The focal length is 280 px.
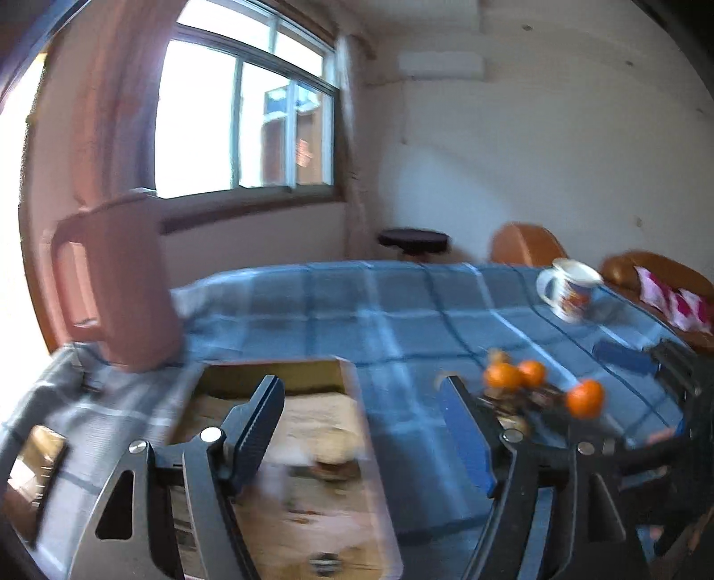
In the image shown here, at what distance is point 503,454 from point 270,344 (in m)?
0.325

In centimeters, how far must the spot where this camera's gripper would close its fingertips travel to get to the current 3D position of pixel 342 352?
21.2

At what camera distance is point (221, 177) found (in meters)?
1.229

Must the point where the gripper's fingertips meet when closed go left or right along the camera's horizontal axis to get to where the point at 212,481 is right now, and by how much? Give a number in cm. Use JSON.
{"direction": "left", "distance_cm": 3.9}

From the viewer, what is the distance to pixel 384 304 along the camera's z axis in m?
0.427

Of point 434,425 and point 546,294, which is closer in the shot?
point 434,425

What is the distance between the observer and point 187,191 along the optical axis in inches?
41.00

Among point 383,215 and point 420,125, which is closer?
point 420,125

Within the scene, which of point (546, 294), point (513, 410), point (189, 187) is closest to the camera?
point (513, 410)

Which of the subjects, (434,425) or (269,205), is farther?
(269,205)

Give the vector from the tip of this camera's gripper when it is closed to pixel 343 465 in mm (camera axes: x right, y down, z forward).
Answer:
(-10, 73, 36)

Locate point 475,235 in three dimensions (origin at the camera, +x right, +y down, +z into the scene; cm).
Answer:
(109.2, -67.7, 236.4)

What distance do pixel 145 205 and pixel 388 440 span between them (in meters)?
0.382

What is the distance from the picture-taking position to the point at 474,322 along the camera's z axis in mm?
408

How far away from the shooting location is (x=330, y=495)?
16.4 cm

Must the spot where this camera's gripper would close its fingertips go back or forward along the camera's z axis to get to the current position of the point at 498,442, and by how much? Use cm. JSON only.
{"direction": "back", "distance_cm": 6.1}

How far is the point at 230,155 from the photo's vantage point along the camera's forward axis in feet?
3.998

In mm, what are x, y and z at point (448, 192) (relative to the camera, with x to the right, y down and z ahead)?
(831, -1069, 2307)

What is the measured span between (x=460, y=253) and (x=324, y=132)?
5.559ft

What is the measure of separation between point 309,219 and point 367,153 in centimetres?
109.1

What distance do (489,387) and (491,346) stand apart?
0.336ft

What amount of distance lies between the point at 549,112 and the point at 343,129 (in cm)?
195.5

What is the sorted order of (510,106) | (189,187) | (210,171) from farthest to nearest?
(510,106), (210,171), (189,187)

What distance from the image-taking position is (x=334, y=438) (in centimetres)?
18.1

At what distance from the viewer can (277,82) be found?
4.389ft

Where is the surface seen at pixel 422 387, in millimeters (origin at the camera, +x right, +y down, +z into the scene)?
(67, 84, 276)

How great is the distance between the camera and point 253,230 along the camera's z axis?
1.416 metres
